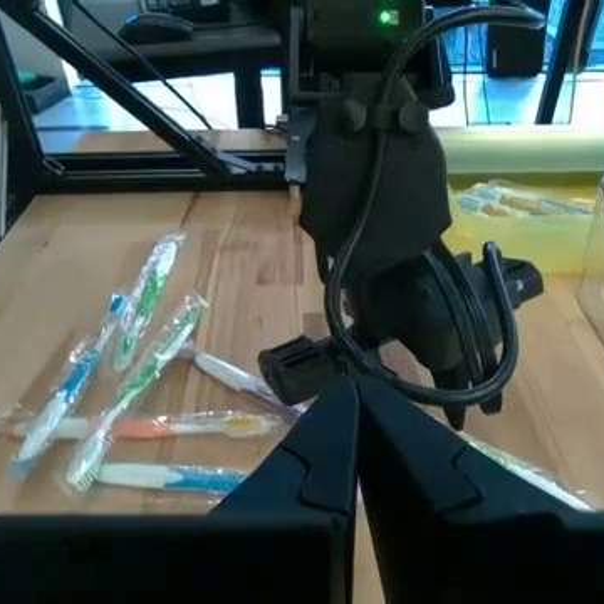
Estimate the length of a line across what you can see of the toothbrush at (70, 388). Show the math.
Physical span ≈ 16.1 cm
Edge pixels: (12, 477), (125, 304)
Span in pixels = √((125 − 12)² + (477 − 304)²) = 207 px
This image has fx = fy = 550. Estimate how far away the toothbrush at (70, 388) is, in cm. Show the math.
Depth = focal length × physical span / span in pixels = 550 × 16.1 / 207 = 42.8 cm
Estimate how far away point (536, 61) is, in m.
3.057
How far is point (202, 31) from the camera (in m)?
0.923
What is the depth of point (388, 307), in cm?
30.4
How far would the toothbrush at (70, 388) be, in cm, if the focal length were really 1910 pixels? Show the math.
Depth = focal length × physical span / span in pixels = 1910 × 16.1 / 207 = 148.6 cm
